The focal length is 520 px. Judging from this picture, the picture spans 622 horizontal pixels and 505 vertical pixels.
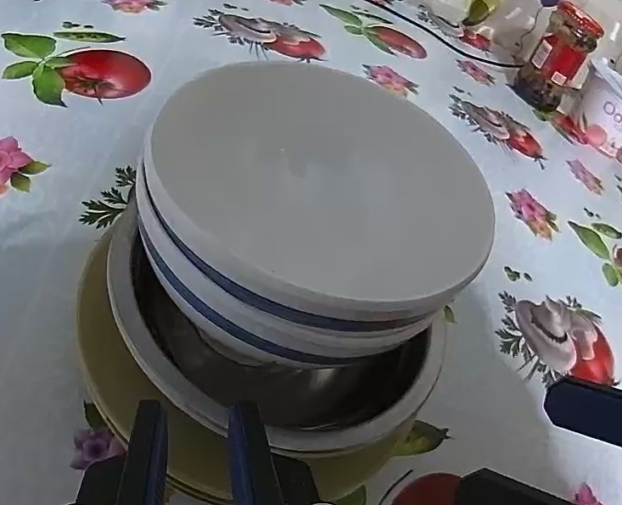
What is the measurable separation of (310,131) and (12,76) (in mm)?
252

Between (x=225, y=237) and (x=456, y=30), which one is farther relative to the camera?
(x=456, y=30)

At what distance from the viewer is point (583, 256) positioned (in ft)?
1.321

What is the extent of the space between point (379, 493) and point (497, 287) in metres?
0.169

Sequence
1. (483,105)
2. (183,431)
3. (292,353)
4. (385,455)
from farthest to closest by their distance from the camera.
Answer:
(483,105), (385,455), (183,431), (292,353)

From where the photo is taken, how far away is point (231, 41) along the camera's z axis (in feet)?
1.366

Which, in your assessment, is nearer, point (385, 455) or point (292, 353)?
point (292, 353)

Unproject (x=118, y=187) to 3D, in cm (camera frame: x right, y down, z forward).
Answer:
(-10.2, -3.6, 26.7)

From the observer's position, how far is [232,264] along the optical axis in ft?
0.400

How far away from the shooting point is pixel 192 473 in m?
0.158

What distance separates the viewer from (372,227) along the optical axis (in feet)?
0.473

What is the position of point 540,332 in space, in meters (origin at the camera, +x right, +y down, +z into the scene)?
(0.153, 0.049, 0.318)

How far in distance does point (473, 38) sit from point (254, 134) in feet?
2.060

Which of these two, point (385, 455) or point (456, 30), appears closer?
point (385, 455)

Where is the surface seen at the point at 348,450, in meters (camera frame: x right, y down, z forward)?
(0.014, 0.062, 0.158)

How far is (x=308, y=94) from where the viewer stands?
0.179 meters

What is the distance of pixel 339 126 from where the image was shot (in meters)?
0.172

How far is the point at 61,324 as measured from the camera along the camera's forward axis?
205mm

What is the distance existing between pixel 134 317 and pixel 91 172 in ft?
0.480

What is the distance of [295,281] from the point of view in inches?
4.80

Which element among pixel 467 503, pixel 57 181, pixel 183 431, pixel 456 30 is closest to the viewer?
pixel 467 503

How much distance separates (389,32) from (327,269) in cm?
51.4
